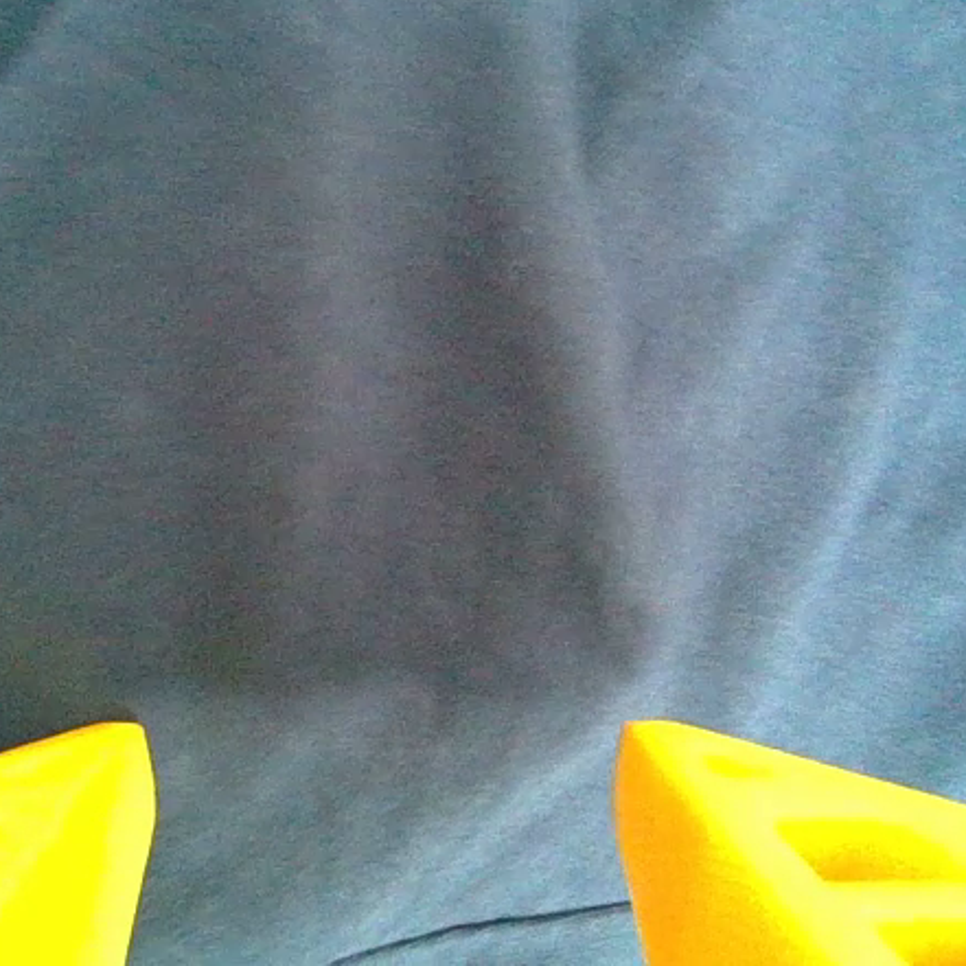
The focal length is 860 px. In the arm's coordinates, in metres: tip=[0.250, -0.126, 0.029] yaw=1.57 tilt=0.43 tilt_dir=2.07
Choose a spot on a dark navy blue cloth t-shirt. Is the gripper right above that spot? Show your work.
Dark navy blue cloth t-shirt: pixel (391, 353)
Going straight down, the gripper lands at: (343, 711)
Error right in the image ≈ 0.006 m
Error up in the image ≈ 0.044 m
Image right, in the arm's axes = (cos(yaw), sin(yaw)) = (cos(1.57), sin(1.57)) = (0.001, 1.000)
Image up, in the arm's axes = (-sin(yaw), cos(yaw)) = (-1.000, 0.001)
Move = error right × image right + error up × image up = 0.006 × (0.001, 1.000) + 0.044 × (-1.000, 0.001) = (-0.044, 0.006) m
New position = tip + move = (0.250, -0.126) + (-0.044, 0.006) = (0.206, -0.120) m
Length of the move = √((-0.044)² + 0.006²) = 0.044 m
Lined up (within 0.02 m)? 0.044 ≥ 0.02, so no
